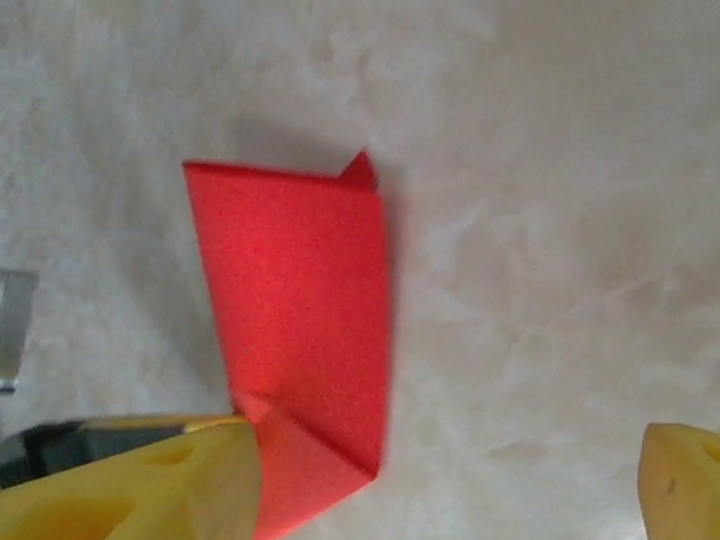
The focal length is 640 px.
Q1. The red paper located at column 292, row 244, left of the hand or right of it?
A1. Pretty sure it's left.

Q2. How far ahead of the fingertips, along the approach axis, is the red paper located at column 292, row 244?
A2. 0.130m or so.

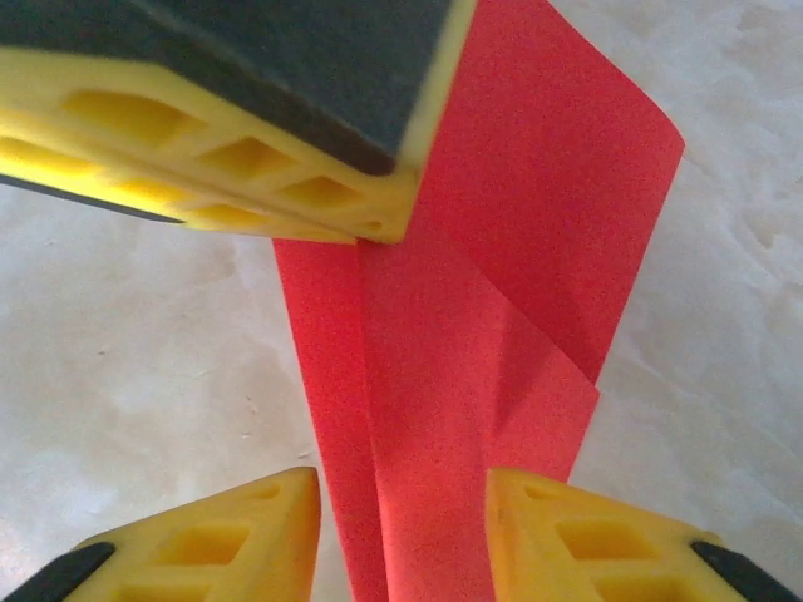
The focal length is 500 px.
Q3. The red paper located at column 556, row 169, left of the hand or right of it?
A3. Pretty sure it's right.

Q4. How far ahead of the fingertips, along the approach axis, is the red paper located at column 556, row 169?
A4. 0.090m or so.

